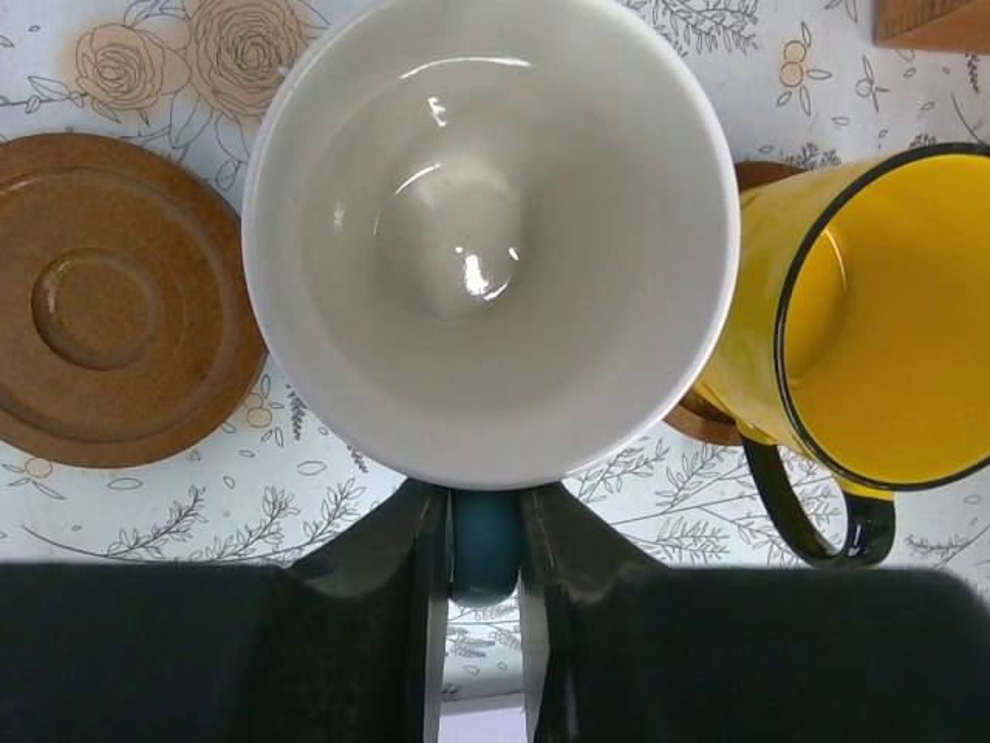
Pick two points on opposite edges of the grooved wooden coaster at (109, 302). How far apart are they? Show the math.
Actual span: about 10.5 cm
Opposite edges: (131, 146), (131, 465)
Apparent span = 465 - 146 = 319 px
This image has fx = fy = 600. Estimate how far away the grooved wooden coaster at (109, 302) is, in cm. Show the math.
Depth = focal length * actual span / apparent span = 600 * 10.5 / 319 = 19.7 cm
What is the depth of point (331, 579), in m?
0.068
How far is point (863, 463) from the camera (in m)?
0.163
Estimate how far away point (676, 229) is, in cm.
11.2
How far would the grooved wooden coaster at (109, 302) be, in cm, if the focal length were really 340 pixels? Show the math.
Depth = focal length * actual span / apparent span = 340 * 10.5 / 319 = 11.2 cm
